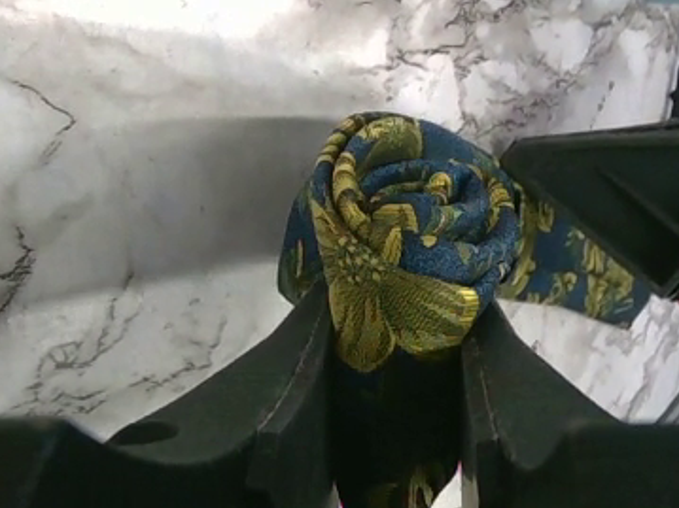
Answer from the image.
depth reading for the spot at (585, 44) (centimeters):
35.7
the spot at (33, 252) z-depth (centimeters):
14.9
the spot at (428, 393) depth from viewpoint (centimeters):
12.0
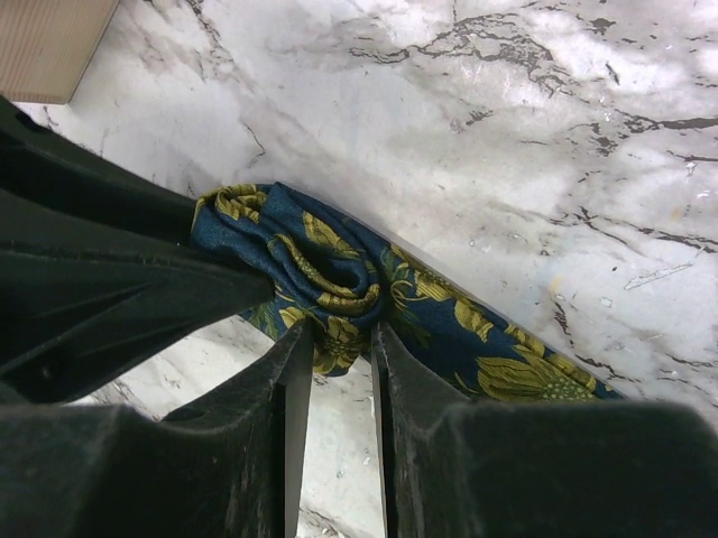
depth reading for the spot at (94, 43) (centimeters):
20.1
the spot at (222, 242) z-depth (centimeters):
14.1
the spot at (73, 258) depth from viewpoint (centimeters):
11.1
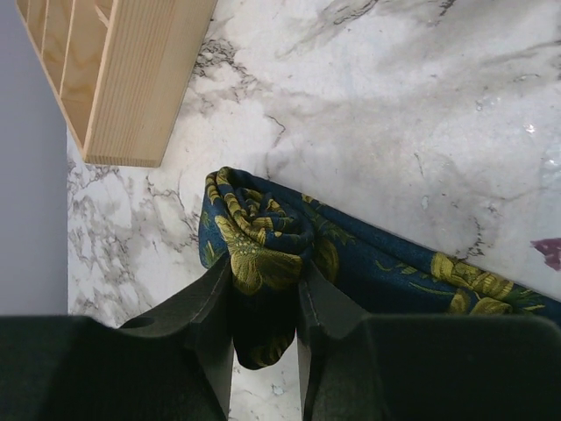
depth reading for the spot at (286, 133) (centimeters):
17.0
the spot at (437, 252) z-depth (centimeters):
12.0
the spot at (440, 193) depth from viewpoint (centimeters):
11.9
